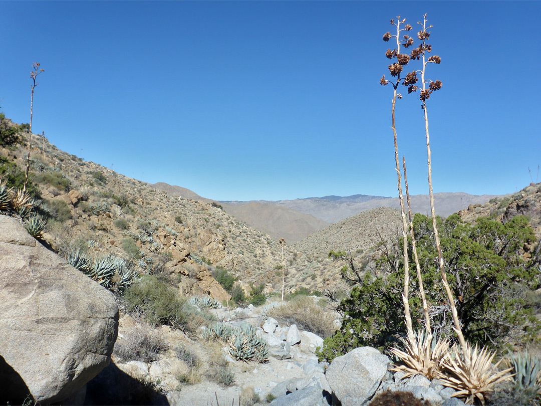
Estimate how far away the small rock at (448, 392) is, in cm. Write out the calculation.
Endpoints: (453, 388), (443, 399)
Actual size ≈ 18.6 cm
Apparent size = √((453 − 443)² + (399 − 388)²) = 15 px
Focal length ≈ 300 px
Distance from the camera = focal length × actual size / apparent size = 300 × 18.6 / 15 = 372.0 cm
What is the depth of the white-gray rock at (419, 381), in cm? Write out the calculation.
Endpoints: (405, 382), (430, 384)
Actual size ≈ 33.6 cm
Apparent size = √((430 − 405)² + (384 − 382)²) = 25 px
Distance from the camera = focal length × actual size / apparent size = 300 × 33.6 / 25 = 403.2 cm
